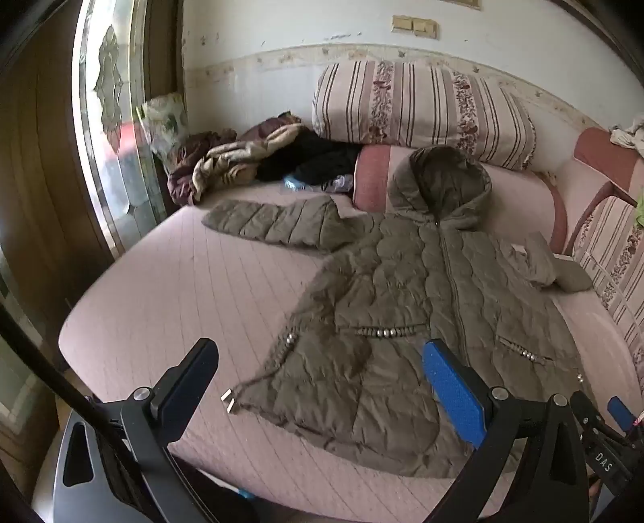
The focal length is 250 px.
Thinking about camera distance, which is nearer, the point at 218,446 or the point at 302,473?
the point at 302,473

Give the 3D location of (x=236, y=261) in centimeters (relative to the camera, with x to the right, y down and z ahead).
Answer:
(-20.1, -1.9, 56.3)

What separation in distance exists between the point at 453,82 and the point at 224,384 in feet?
3.19

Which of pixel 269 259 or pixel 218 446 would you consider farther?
pixel 269 259

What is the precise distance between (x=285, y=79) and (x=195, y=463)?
1217 millimetres

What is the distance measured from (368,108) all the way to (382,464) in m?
0.86

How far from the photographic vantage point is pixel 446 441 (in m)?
0.18

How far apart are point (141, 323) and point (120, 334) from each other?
0.184ft

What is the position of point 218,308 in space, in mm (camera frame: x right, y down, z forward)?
(-197, 75, 440)

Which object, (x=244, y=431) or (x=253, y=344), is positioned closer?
(x=244, y=431)

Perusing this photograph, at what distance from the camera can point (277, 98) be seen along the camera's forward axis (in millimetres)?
877

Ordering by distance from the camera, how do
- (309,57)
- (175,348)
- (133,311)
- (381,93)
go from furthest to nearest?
(309,57) → (381,93) → (133,311) → (175,348)

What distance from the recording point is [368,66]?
60.8cm

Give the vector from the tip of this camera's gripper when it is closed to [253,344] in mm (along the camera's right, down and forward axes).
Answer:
(-106, 84, 233)

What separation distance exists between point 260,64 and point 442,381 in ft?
4.07

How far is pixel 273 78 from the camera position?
82.9 cm

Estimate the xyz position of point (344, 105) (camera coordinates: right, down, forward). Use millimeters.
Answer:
(77, -533, 676)

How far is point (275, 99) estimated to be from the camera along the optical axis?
0.88 meters

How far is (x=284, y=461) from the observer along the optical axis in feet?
0.69

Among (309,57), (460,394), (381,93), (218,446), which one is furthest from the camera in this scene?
(309,57)

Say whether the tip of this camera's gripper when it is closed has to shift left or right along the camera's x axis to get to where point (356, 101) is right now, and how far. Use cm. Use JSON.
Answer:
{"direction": "right", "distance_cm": 11.5}

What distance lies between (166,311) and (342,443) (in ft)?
1.39

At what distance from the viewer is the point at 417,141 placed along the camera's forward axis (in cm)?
65.6

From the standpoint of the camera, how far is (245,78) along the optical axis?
0.85m

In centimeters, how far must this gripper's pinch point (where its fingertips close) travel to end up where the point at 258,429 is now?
20.7

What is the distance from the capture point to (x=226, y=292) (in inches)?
18.85

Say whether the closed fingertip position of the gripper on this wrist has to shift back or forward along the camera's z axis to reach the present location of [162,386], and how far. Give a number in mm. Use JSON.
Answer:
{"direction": "back", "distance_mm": 62}
